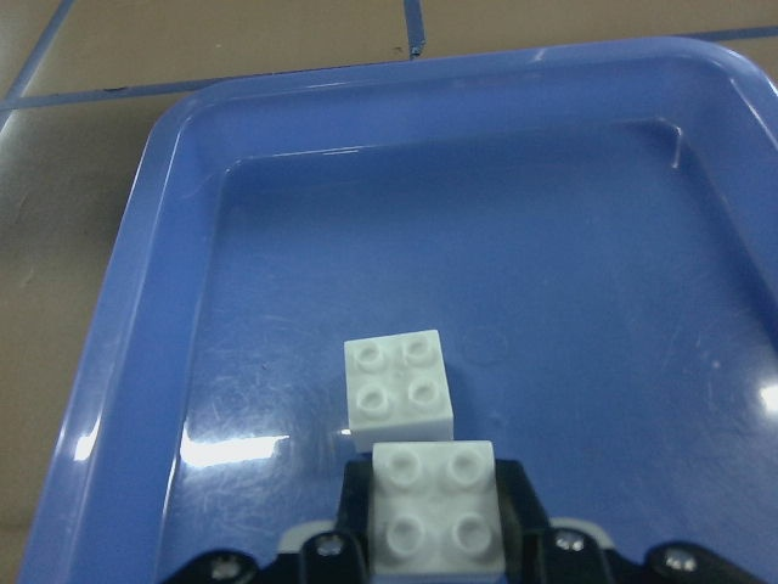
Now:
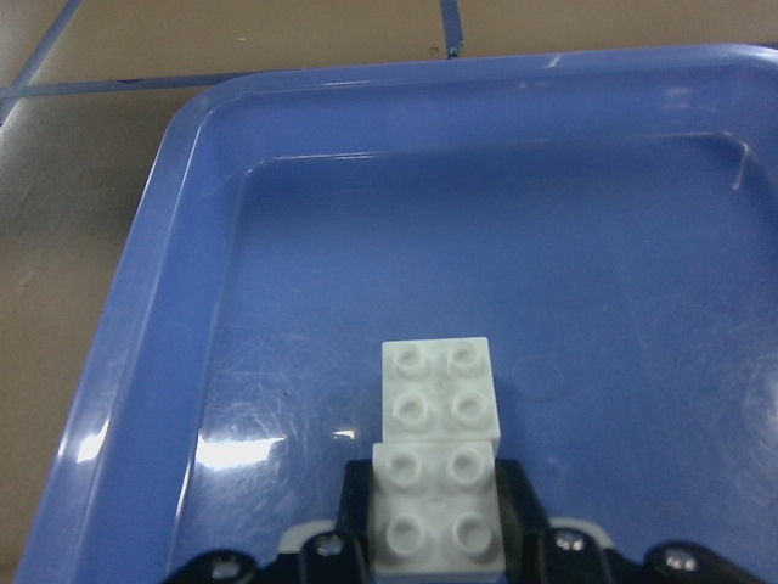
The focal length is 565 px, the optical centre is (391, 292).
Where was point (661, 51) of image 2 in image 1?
[600, 47]
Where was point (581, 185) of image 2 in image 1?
[530, 173]
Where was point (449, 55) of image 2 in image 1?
[411, 54]
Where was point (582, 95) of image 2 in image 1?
[529, 90]
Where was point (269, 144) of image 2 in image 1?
[244, 145]
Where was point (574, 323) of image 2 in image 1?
[519, 297]
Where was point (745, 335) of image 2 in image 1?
[671, 302]
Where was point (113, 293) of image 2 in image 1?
[106, 285]
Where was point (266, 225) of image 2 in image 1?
[244, 220]
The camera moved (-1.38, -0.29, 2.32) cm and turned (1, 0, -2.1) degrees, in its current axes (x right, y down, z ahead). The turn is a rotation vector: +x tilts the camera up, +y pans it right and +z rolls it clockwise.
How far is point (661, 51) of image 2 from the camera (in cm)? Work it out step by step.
In image 1: (600, 47)
Lens distortion: small
With the camera's turn undone = (600, 47) rotated by (-1, 0, 2.1) degrees = (607, 66)
Shift in x = 607 − 661 = -54 px
Pixels from centre = 607 − 391 = 216 px
Depth = (focal length × move right − pixels from centre × move ahead) ÷ shift = (565 × (-1.38) − 216 × 2.32) ÷ (-54) = (-779.7 − 501.12) ÷ (-54) = -1280.82 ÷ (-54) = 23.7 cm
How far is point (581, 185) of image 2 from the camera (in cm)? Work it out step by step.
In image 1: (530, 173)
Lens distortion: small
With the camera's turn undone = (530, 173) rotated by (-1, 0, 2.1) degrees = (534, 188)
Shift in x = 534 − 581 = -47 px
Pixels from centre = 534 − 391 = 143 px
Depth = (focal length × move right − pixels from centre × move ahead) ÷ shift = (565 × (-1.38) − 143 × 2.32) ÷ (-47) = (-779.7 − 331.76) ÷ (-47) = -1111.46 ÷ (-47) = 23.6 cm
